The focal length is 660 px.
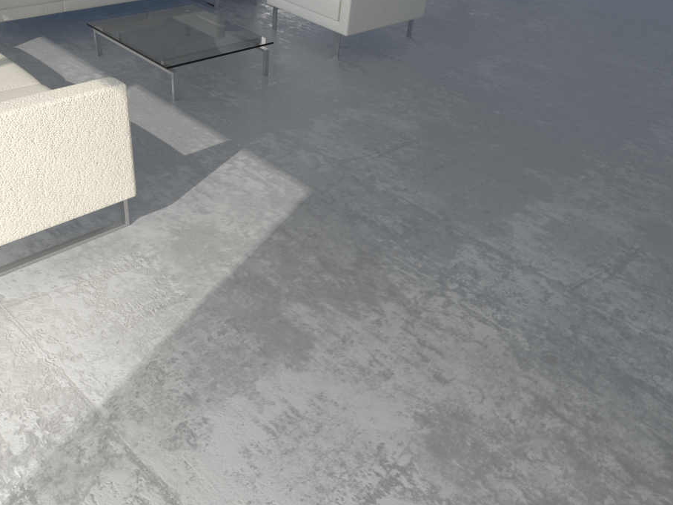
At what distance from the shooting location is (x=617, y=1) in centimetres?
614

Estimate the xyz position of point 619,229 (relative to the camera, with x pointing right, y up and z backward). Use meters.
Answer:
(1.23, 0.10, -2.87)

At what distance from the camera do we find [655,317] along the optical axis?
241cm

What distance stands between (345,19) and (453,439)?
9.61 feet

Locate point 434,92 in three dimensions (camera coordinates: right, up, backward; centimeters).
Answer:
(58, 95, -391)

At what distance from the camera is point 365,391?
6.48 ft

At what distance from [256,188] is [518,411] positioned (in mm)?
1450

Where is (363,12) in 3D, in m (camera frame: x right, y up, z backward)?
(0.17, 1.49, -4.09)

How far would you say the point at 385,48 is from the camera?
4443mm

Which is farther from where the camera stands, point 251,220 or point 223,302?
point 251,220

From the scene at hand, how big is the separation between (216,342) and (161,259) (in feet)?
1.55

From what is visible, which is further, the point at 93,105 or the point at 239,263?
the point at 239,263

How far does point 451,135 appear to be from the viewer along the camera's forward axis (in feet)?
11.4

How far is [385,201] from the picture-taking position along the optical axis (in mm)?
2864

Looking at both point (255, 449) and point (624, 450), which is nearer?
point (255, 449)

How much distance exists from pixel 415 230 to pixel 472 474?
1.15m

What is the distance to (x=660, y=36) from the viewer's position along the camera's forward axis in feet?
17.5

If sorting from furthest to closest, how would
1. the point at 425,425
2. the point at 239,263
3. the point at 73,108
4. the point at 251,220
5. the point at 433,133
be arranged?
the point at 433,133 > the point at 251,220 > the point at 239,263 > the point at 73,108 > the point at 425,425

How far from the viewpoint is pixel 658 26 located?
5583 mm

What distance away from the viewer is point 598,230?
285 centimetres

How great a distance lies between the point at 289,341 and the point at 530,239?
119 centimetres

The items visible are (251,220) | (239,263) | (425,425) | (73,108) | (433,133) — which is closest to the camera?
(425,425)

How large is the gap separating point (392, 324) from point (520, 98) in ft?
7.49
